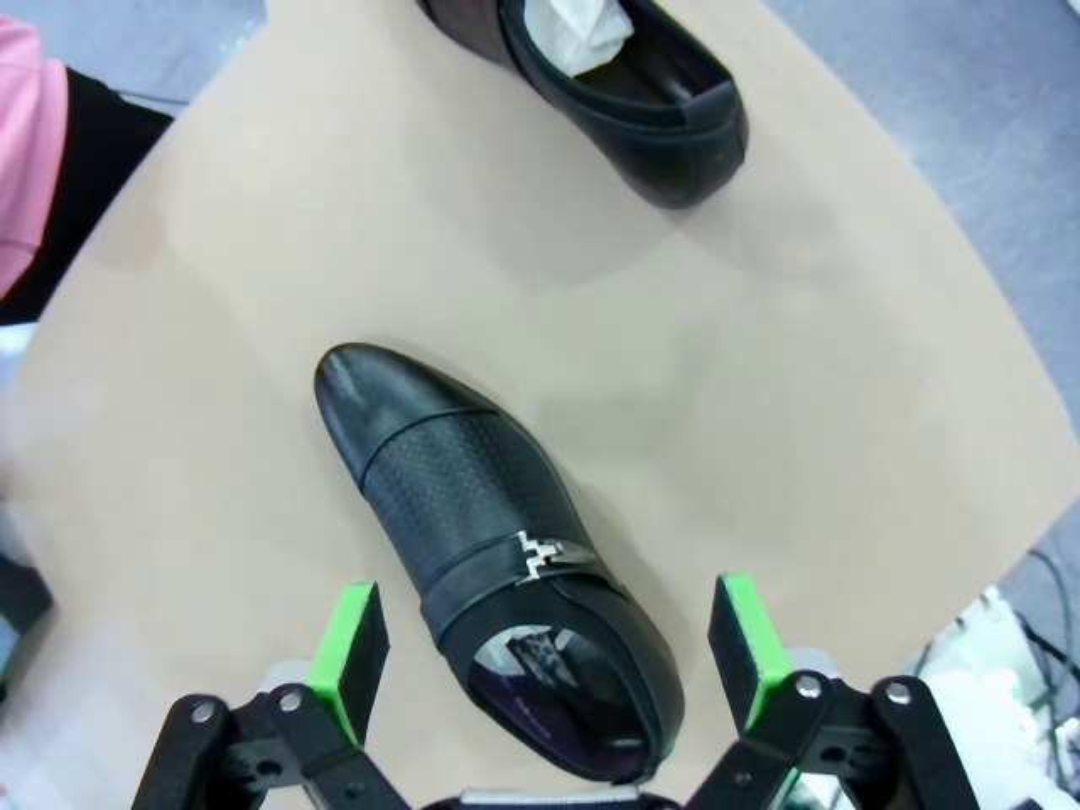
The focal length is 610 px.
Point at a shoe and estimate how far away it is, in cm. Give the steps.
Position in the image: (601, 729)
Opposite edges: (420, 607), (574, 510)
Size in pixels = √((574 − 420)² + (607 − 510)²) = 182 px
True size ≈ 9.0 cm
Distance = focal length × true size ÷ size in pixels = 610 × 9.0 ÷ 182 = 30.2 cm
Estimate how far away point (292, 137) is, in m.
0.34
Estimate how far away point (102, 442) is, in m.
0.39
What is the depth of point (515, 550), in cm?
26.2
